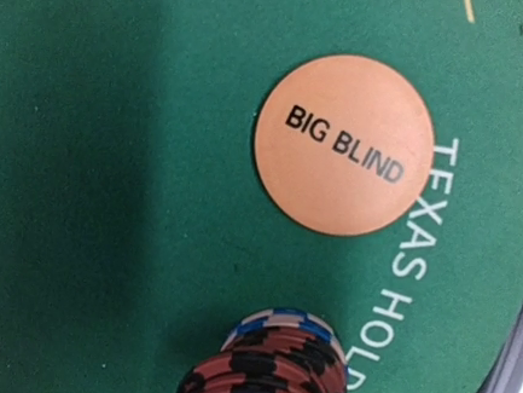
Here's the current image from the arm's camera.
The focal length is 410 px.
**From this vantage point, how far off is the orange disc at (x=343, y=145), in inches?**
I'd estimate 4.2in.

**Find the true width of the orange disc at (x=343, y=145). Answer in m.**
Close to 0.049m.

